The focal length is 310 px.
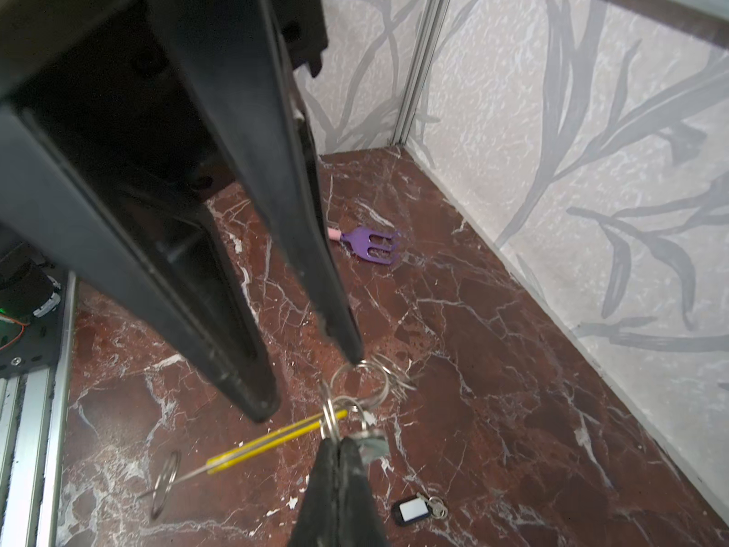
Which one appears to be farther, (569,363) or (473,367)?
(569,363)

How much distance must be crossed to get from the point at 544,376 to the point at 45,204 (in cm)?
57.3

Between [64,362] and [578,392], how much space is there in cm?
71.1

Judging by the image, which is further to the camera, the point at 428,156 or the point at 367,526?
the point at 428,156

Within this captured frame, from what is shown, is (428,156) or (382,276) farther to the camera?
(428,156)

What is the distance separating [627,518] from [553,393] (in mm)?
141

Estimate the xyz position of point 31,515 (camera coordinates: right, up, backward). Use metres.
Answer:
(-0.330, -0.225, -0.268)

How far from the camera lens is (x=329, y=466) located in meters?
0.077

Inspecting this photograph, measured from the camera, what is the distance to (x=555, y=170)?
0.554 meters

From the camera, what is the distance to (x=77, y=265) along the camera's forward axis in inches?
2.24

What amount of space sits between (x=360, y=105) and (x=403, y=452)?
0.704 meters

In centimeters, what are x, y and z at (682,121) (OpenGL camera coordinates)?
(38.2, 17.3, -41.7)

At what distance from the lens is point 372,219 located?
2.066 ft

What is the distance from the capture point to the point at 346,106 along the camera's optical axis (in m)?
0.745

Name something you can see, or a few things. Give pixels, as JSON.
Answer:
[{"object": "keys", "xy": [388, 379]}]

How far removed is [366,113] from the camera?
0.785 metres

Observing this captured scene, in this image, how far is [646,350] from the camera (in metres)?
0.496

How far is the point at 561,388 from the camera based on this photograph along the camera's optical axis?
1.598ft
